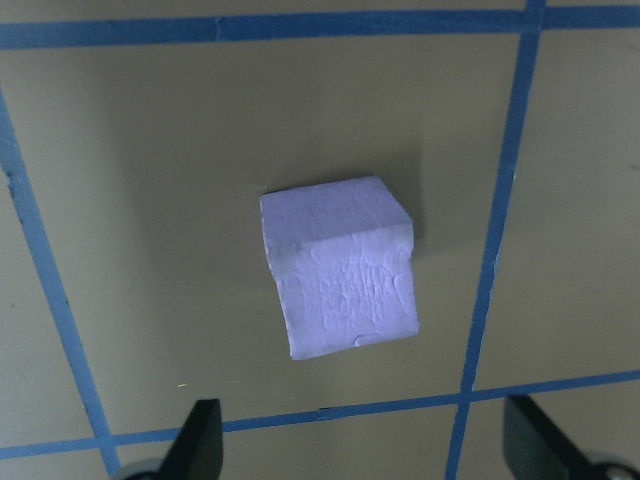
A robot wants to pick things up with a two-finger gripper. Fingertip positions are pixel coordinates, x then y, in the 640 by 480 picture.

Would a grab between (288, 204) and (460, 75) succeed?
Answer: No

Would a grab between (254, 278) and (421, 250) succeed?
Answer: Yes

